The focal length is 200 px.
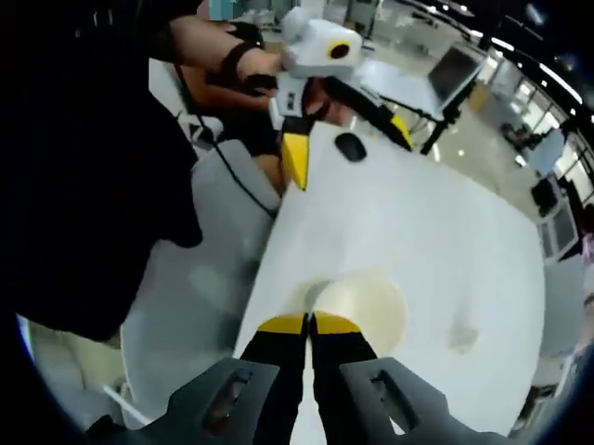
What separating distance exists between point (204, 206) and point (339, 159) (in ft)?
1.076

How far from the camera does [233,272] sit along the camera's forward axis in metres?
0.313

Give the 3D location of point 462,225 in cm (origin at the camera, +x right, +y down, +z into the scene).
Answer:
(41.4, 0.0, 40.6)

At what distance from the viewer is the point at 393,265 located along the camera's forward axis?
0.348 m

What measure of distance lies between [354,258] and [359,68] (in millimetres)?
569

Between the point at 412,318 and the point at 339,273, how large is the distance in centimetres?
17.3

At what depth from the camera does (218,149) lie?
0.793 feet

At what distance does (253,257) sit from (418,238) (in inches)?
13.38

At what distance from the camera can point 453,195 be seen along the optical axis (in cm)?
44.7

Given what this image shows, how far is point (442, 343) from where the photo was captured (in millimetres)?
280

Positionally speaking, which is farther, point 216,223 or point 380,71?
point 380,71

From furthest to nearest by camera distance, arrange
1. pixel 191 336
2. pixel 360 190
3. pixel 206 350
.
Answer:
1. pixel 360 190
2. pixel 206 350
3. pixel 191 336

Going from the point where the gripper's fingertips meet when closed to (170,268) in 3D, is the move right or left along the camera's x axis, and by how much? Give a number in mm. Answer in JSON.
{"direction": "left", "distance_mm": 187}

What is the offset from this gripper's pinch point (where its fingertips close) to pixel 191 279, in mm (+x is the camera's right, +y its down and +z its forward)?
(-175, 21, 110)

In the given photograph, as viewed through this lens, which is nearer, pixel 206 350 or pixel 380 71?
pixel 206 350

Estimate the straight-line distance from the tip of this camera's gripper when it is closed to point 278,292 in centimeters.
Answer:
20.2

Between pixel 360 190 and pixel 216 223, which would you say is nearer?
pixel 216 223

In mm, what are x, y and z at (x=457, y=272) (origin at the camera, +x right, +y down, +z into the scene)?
(346, 107, 349)

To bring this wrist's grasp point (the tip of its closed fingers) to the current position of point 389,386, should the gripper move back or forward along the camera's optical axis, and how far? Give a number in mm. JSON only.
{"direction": "back", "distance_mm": 83}

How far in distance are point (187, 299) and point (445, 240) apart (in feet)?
1.718

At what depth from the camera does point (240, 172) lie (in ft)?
0.938

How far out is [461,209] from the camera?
0.428 meters

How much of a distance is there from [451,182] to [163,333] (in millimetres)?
749

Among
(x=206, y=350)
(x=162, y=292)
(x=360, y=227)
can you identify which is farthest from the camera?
(x=360, y=227)

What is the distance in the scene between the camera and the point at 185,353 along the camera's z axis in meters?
0.217

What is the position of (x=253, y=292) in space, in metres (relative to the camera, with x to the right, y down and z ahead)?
(-0.089, 0.112, 0.309)

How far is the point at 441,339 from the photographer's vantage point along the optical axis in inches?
11.19
